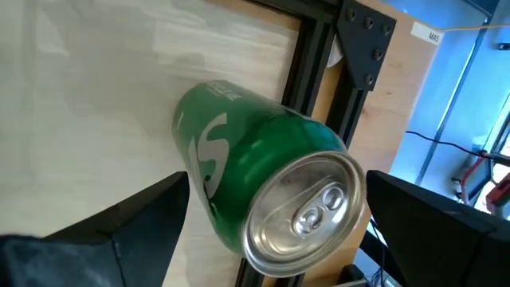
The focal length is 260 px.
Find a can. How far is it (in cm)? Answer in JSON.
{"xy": [276, 174], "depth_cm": 8.6}
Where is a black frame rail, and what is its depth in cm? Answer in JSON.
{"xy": [343, 18], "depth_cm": 19.2}
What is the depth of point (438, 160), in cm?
191.0
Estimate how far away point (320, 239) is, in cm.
10.6
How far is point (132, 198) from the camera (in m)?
0.079
